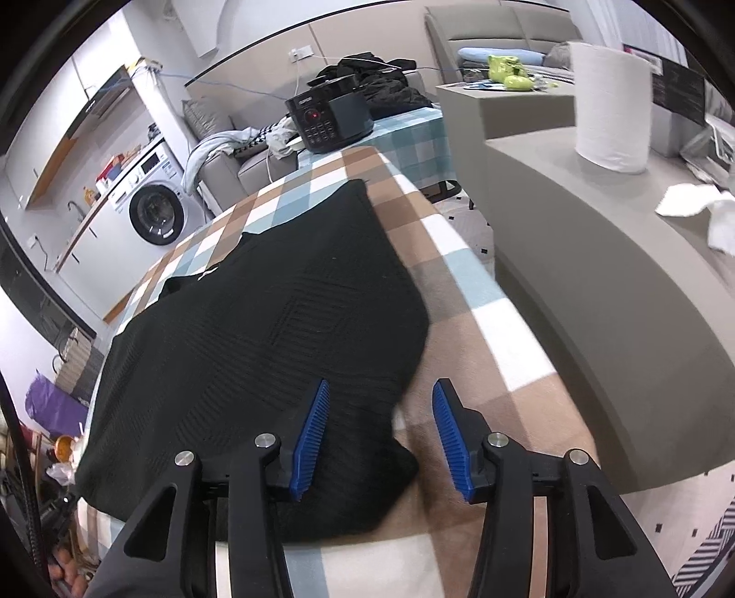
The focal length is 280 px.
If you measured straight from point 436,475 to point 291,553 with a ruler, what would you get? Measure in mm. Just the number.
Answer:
113
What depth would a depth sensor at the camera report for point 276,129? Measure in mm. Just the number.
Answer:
1288
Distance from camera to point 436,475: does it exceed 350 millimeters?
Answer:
no
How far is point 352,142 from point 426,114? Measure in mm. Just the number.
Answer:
370
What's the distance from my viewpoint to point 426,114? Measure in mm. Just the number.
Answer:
952
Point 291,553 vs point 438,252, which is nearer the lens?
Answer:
point 291,553
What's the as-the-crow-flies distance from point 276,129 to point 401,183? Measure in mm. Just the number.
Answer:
1435
